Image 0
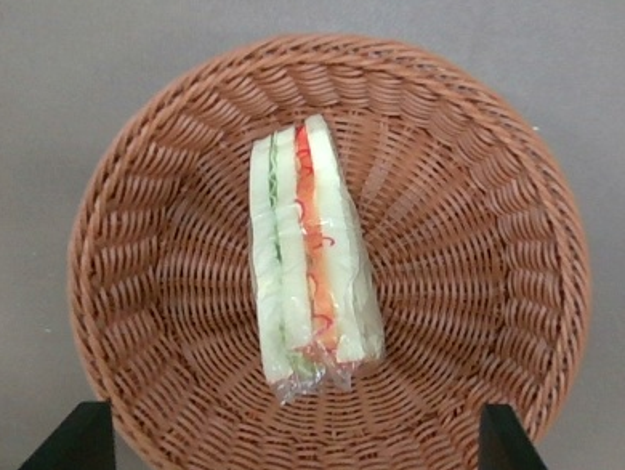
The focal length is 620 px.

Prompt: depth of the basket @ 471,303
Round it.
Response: 38 cm

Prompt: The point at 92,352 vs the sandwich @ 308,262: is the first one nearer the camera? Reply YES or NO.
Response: NO

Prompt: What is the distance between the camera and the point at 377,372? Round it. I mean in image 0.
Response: 40 cm

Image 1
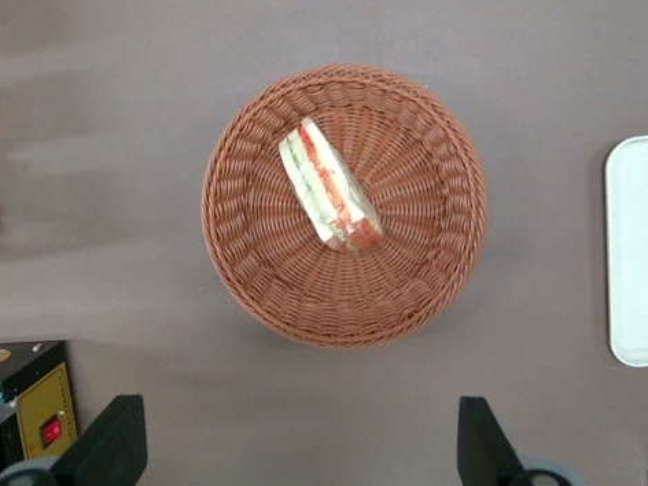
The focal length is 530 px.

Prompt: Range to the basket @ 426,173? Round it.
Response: 57 cm

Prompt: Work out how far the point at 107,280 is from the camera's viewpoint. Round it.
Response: 63 cm

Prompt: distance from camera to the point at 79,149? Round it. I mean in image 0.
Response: 40 cm

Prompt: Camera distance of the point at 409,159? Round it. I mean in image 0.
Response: 37 cm

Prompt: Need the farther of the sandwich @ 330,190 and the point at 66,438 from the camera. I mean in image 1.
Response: The point at 66,438

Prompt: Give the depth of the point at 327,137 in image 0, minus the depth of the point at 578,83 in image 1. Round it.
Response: -22 cm

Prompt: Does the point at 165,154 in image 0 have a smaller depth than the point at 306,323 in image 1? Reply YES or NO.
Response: YES

